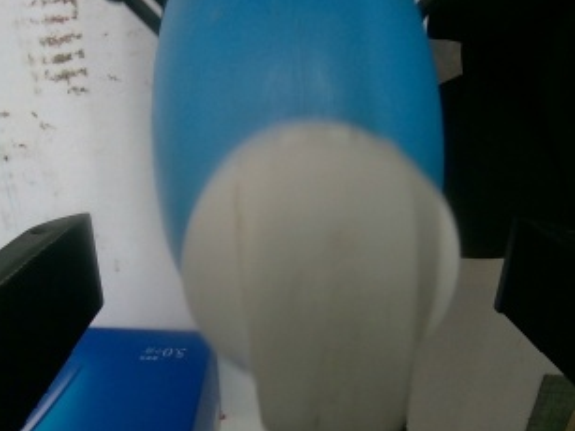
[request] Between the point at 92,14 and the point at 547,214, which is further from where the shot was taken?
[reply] the point at 547,214
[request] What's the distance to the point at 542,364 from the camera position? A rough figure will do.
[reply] 118 centimetres
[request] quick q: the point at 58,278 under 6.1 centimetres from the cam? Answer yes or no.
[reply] no
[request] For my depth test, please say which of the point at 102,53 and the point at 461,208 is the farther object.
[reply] the point at 461,208
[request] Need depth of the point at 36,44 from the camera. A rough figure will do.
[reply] 26 centimetres
